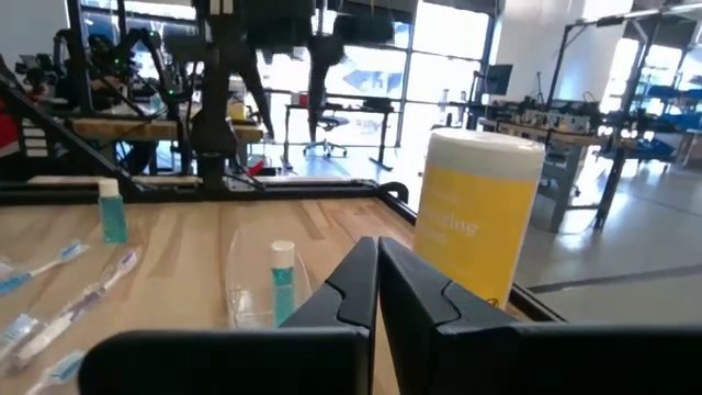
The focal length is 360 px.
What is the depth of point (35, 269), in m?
0.432
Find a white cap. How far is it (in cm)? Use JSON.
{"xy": [283, 246], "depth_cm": 34.8}
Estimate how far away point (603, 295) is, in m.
2.102
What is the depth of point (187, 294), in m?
0.417
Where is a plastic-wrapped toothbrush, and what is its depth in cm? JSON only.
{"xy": [77, 248], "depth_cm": 48.8}
